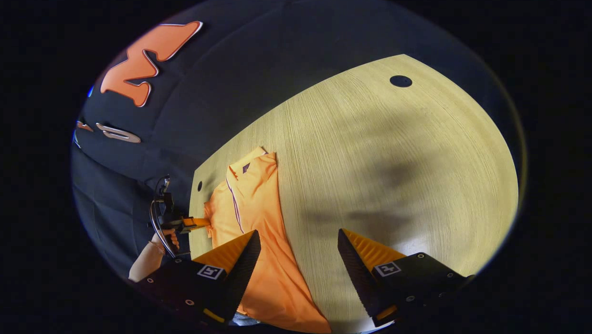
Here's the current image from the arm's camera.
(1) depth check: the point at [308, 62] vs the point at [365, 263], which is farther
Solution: The more distant is the point at [308, 62].
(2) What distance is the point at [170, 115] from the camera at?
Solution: Close to 36.1 centimeters.
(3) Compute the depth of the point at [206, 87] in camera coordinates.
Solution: That's 31.4 centimeters.
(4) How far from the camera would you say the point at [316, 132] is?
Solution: 33.0 centimeters or so.
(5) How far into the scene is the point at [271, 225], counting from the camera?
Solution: Approximately 28.6 centimeters.
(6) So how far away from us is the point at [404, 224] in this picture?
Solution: 16.5 centimeters.
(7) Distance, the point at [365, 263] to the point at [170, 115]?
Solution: Best guess: 61.5 centimeters.
